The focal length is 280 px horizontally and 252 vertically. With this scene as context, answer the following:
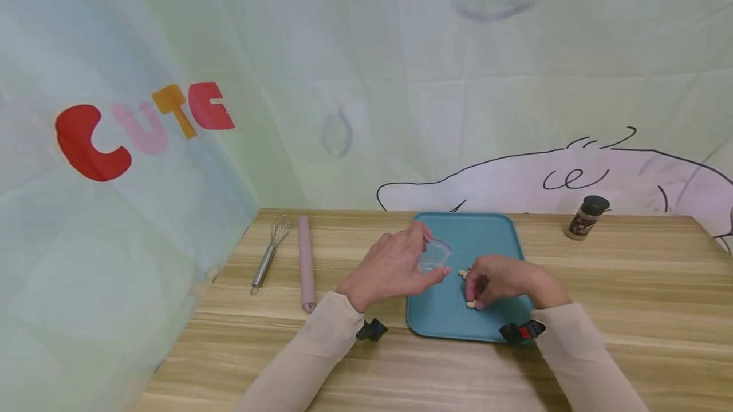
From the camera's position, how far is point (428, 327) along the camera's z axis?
467mm

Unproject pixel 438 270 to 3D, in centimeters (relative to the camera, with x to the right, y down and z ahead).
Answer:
(8.7, 10.2, 40.2)

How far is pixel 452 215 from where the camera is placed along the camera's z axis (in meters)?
0.629

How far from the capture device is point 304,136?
1.826 ft

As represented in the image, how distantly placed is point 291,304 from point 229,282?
0.153m

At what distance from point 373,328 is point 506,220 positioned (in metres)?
0.397

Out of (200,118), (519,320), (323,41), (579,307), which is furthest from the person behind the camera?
(200,118)

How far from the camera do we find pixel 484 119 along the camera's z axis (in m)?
0.496

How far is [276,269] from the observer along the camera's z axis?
597mm

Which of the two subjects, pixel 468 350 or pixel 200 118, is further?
pixel 200 118

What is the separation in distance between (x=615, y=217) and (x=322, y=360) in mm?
674

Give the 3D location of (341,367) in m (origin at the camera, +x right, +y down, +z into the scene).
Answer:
(-0.056, 0.278, 0.435)

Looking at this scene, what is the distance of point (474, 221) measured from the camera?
2.025 feet

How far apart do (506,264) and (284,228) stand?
477 millimetres

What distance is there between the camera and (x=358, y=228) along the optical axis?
650 mm

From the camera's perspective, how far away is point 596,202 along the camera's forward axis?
1.719ft

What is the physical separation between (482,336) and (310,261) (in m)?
0.346

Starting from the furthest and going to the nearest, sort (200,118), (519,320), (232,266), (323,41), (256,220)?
(256,220)
(232,266)
(200,118)
(519,320)
(323,41)

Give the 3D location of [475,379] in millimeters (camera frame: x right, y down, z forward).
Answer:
(144, 283, 412)

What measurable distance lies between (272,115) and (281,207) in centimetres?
27.1

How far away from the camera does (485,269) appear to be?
0.452m

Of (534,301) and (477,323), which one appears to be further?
(477,323)

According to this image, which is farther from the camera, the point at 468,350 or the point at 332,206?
the point at 332,206
